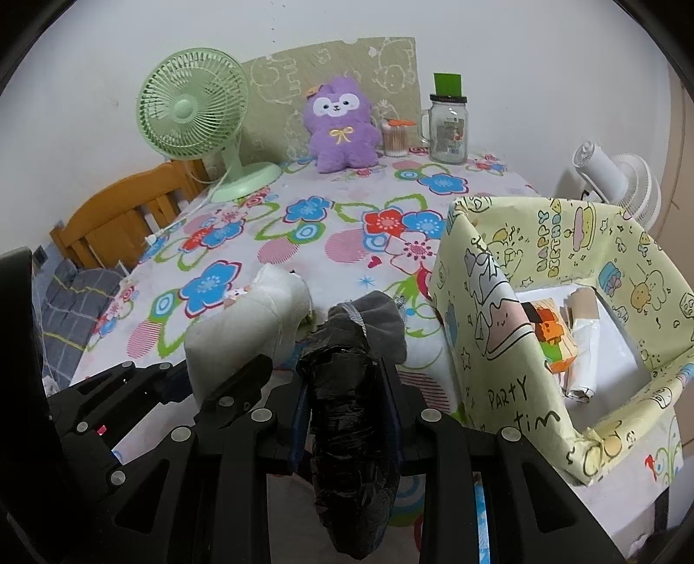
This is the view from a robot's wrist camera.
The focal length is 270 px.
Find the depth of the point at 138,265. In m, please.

0.366

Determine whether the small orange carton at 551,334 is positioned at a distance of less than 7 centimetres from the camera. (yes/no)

No

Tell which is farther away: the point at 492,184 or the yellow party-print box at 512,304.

point at 492,184

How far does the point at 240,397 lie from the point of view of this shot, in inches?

4.6

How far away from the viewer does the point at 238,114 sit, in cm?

34.6

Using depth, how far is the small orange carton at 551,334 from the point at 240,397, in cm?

19.2

